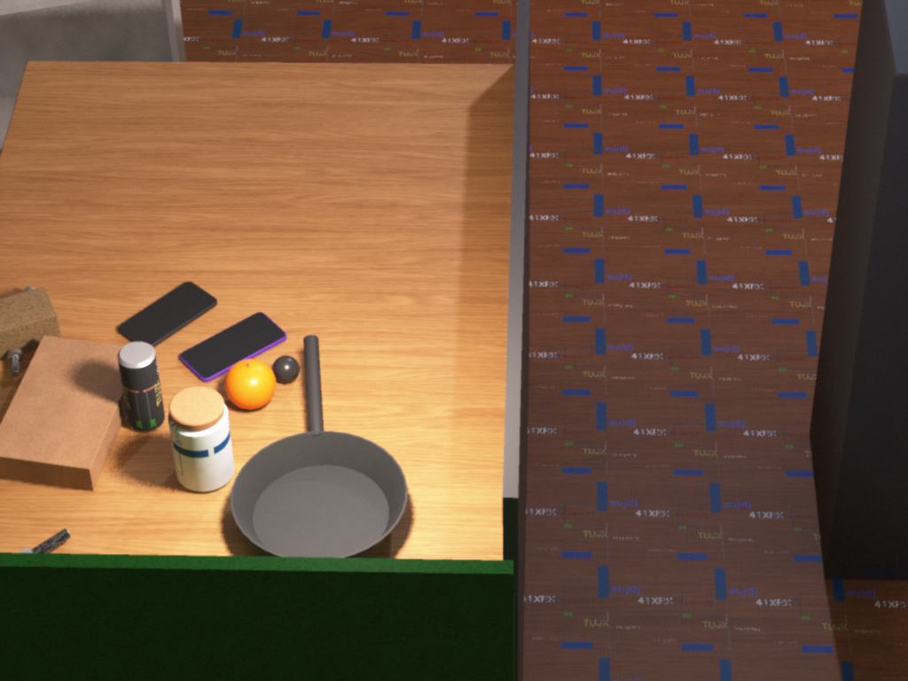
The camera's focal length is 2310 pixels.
Which is nearer to the camera, would you say: the point at x=755, y=569 or the jar seen at x=200, y=439? Answer: the jar seen at x=200, y=439
is the camera less than 8 metres away from the phone seen at x=168, y=315 Answer: yes
what is distance of the point at x=739, y=295 to the camera Answer: approximately 4.48 metres
The box seen at x=64, y=415 to the jar seen at x=200, y=439, how far? Answer: approximately 0.24 metres
how far between the point at x=739, y=295 and the phone seen at x=168, y=315 Answer: approximately 1.43 metres
Out of the point at x=406, y=663 and the box seen at x=64, y=415, which is closer in? Answer: the point at x=406, y=663
